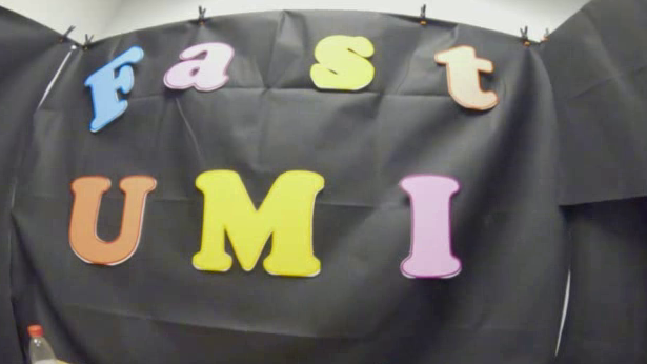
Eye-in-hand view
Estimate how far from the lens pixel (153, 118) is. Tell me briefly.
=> Its depth is about 943 mm.
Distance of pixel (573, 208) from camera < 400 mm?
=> no
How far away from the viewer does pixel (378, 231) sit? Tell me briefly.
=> I'd say 838 mm.
